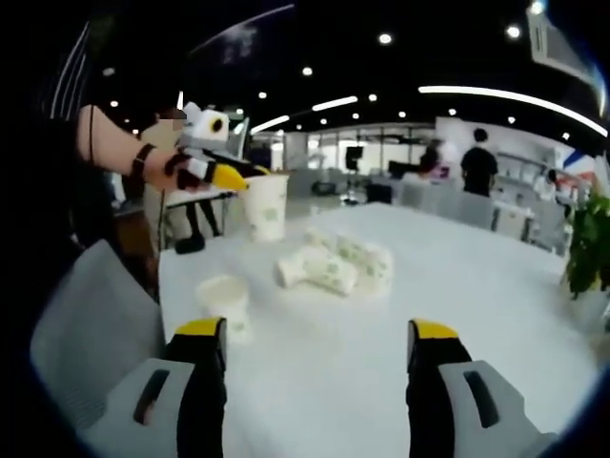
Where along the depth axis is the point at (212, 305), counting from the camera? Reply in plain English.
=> The point at (212, 305) sits about 0.198 metres away.
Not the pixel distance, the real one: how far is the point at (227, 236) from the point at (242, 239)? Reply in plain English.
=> Estimated: 0.071 metres.
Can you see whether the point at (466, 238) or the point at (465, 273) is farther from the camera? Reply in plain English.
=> That would be the point at (466, 238).
